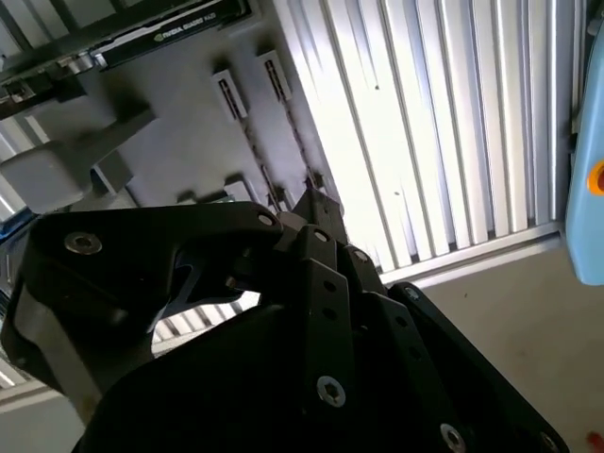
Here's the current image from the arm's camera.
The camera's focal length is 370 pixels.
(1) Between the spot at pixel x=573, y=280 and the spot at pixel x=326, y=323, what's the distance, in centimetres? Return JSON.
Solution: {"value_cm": 46.2}
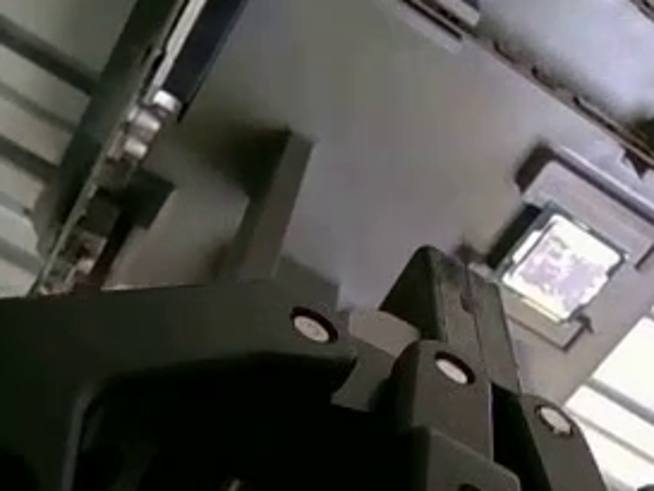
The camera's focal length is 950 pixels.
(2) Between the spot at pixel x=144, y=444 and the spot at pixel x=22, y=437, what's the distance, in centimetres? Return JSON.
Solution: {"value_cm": 2.3}
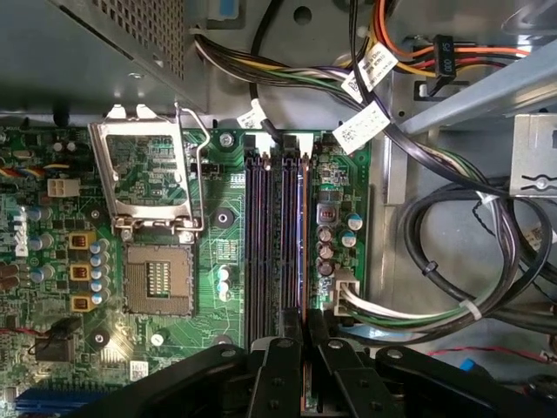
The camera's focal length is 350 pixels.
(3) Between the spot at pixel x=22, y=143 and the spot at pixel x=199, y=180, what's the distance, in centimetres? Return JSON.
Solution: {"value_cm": 11.1}
